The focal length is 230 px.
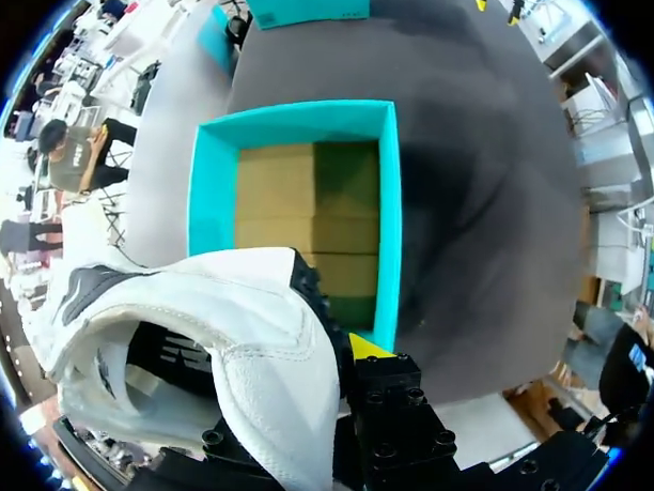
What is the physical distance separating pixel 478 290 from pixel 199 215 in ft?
1.76

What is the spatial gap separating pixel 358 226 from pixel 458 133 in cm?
29.5

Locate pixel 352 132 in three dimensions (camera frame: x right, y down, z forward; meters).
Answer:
(0.042, -0.192, 0.348)

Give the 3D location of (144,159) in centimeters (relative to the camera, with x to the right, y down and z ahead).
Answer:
(-52.6, -24.8, 45.9)

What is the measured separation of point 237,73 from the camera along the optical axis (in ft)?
1.35

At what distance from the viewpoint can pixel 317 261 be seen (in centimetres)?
40.9

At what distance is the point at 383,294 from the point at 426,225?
16.2cm

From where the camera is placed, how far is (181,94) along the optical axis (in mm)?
510

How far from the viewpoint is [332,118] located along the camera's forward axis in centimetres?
29.9

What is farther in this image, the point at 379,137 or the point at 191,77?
the point at 191,77

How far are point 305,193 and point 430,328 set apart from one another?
0.36 meters

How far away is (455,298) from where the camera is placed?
39.0 cm

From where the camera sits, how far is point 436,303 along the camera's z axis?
396 millimetres

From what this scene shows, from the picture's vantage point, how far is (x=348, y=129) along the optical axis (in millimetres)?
340

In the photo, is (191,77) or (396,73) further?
(191,77)

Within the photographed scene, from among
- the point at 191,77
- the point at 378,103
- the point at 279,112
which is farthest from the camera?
the point at 191,77

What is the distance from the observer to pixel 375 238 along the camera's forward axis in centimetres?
39.4

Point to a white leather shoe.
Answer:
(247,340)
